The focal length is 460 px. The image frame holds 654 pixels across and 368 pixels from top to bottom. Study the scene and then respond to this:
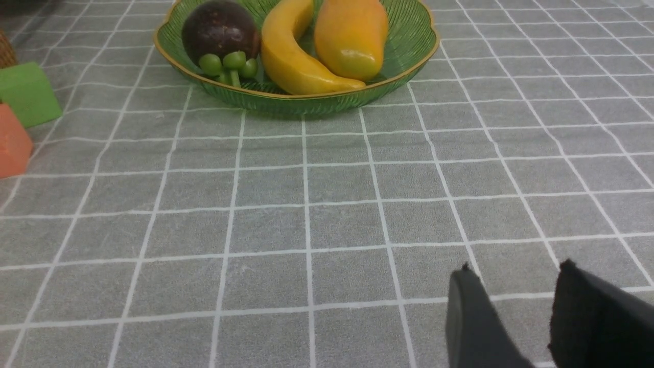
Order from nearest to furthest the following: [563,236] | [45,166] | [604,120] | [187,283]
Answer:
[187,283], [563,236], [45,166], [604,120]

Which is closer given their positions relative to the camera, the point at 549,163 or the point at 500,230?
the point at 500,230

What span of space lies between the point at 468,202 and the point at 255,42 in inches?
8.51

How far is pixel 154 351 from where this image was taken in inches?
8.82

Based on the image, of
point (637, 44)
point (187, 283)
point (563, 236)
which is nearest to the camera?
point (187, 283)

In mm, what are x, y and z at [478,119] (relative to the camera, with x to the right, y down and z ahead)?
(114, -58, 373)

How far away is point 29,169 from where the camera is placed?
1.054 feet

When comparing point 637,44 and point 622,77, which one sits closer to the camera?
point 622,77

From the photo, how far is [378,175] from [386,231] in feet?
0.172

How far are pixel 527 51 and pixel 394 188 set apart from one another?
0.827 ft

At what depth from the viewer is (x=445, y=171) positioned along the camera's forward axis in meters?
0.325

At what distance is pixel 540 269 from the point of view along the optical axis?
0.264m

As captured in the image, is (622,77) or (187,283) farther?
(622,77)

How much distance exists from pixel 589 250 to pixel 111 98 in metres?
0.372

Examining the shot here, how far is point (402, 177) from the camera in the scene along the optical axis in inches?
12.60

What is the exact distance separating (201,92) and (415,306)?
264mm

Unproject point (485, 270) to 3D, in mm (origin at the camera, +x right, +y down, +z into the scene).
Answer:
(84, 44, 262)

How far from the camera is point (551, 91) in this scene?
15.98 inches

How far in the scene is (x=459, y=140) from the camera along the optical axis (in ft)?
1.157

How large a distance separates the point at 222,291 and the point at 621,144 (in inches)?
12.07

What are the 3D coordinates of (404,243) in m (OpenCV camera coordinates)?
(0.040, 0.030, 0.276)

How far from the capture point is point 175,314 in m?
0.239

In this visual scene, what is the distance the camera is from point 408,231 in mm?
283
